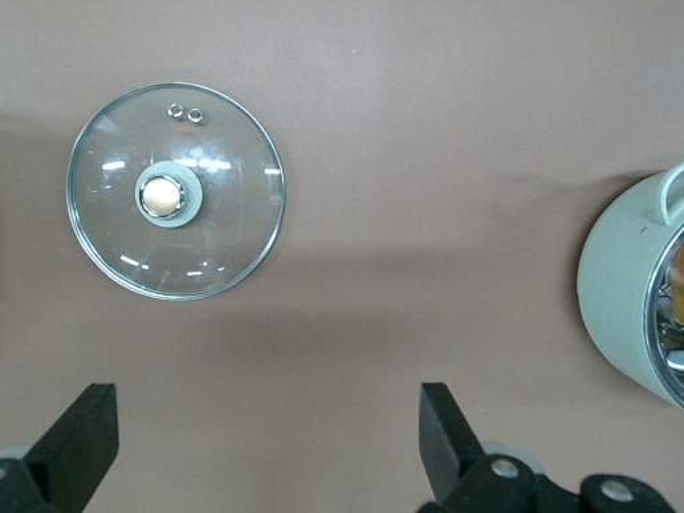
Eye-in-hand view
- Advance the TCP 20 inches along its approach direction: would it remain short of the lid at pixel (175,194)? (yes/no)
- No.
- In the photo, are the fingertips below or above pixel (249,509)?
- Above.
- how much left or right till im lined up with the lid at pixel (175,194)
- 11.5 centimetres to the left.
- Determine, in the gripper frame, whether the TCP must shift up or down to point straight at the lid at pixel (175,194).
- Up.
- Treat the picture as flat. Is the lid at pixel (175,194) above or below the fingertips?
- Above.
